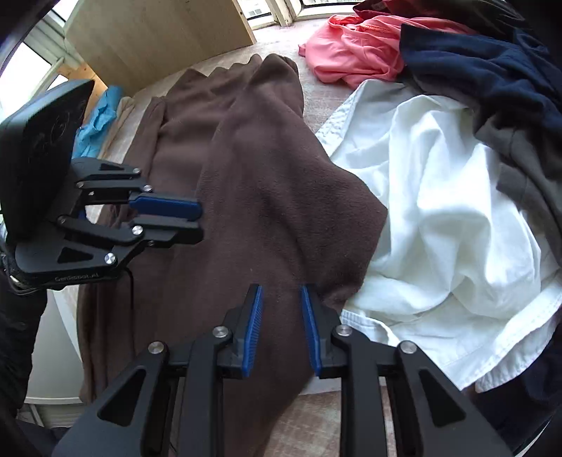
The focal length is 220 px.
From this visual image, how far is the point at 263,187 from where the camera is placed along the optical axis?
15.9 centimetres

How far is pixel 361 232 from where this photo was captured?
5.03 inches

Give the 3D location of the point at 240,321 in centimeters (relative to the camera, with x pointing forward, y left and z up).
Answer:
(8.7, 1.7, -3.8)

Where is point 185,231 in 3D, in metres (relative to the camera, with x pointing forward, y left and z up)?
(0.129, 0.060, 0.001)

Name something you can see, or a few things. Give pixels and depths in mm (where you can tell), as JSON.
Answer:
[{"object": "white shirt", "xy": [439, 211]}, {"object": "pink garment", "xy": [358, 53]}, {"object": "brown fleece garment", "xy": [263, 176], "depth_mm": 158}, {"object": "blue cloth", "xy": [95, 120]}, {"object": "wooden panel", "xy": [158, 39]}]

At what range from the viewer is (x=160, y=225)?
11.7 cm

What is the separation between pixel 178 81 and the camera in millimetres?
276

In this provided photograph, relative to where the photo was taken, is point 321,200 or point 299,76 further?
point 299,76

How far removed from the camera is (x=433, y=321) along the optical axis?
0.368 feet

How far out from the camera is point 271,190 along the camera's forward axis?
6.15 inches

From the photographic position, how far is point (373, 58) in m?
0.141

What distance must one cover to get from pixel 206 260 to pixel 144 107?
1.438 ft

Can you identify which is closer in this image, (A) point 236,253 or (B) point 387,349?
(B) point 387,349

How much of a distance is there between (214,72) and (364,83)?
0.839 feet

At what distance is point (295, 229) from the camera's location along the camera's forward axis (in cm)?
15.0

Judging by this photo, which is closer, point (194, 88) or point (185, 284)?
point (185, 284)

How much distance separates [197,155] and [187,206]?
0.330 ft

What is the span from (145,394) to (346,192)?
147 mm
